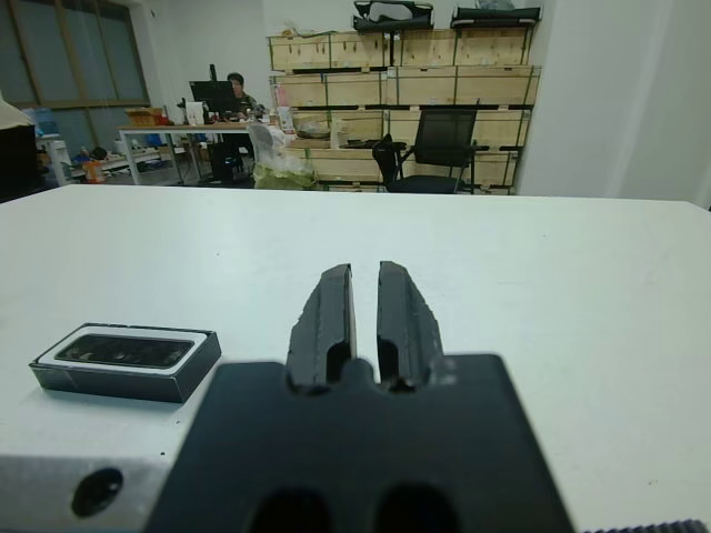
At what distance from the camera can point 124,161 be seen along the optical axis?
148.43 inches

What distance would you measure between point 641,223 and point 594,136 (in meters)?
2.072

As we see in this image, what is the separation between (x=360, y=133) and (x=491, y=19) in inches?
47.02

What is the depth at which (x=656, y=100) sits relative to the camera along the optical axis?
180.3 centimetres

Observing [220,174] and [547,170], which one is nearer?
[547,170]

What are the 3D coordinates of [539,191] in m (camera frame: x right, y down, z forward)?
(1.274, -0.692, 2.437)

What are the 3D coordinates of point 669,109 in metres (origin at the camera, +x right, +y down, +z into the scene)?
(1.685, -0.980, 1.782)

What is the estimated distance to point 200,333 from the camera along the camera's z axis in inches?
9.24

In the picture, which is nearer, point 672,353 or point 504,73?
point 672,353

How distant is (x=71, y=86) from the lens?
361.5 centimetres

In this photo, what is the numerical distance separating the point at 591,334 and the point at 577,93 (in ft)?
8.166

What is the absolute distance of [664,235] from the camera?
45.2 cm

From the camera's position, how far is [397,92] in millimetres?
2563

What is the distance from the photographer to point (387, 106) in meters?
2.622

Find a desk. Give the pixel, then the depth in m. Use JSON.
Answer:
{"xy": [169, 129], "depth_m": 2.988}

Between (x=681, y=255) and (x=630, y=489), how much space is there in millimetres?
372

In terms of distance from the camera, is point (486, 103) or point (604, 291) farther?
point (486, 103)

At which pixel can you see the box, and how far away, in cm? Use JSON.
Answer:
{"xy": [122, 361], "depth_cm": 21.0}

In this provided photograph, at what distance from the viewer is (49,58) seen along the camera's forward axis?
11.049 feet
